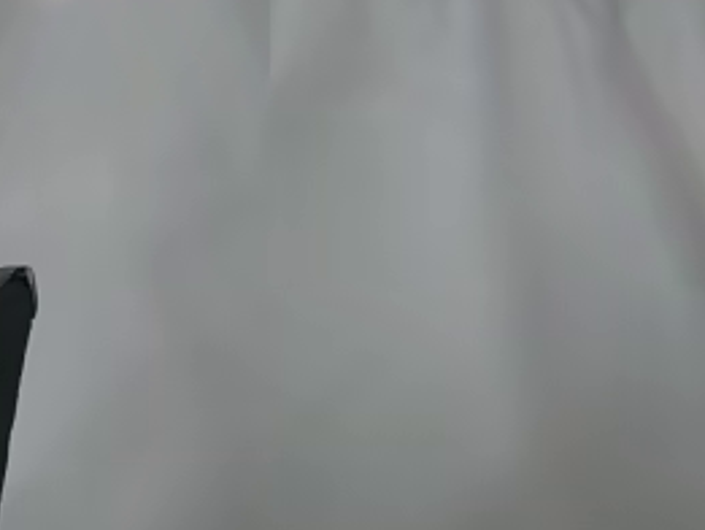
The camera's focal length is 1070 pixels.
What is the depth value of point (x=260, y=114)?
approx. 18.9 centimeters
What's the depth of the shorts @ (x=311, y=274) in this frame?
approx. 17.3 centimeters
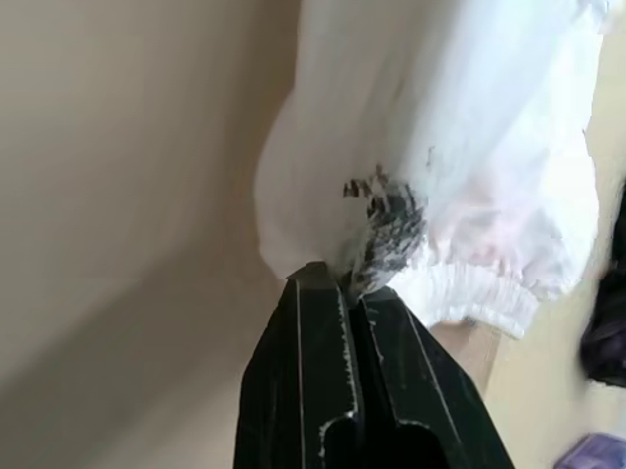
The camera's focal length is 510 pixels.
What is the depth value of point (x=314, y=372)?
approx. 6.2 centimeters
What's the depth of point (x=360, y=261) in this frame?
approx. 7.4 centimeters
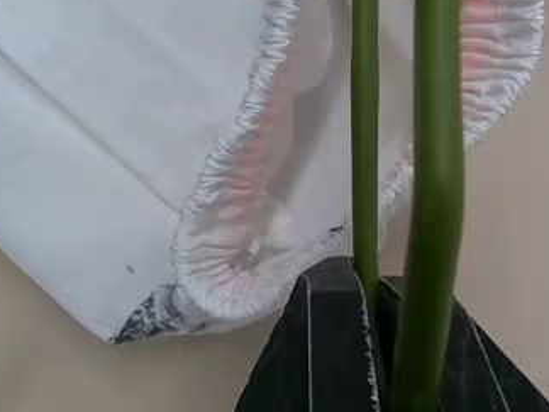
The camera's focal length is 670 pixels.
What is the depth value of the white shorts @ (x=88, y=46)?
approx. 19.4 centimeters
What's the depth of point (x=202, y=200) in this frame?
approx. 11.7 centimeters
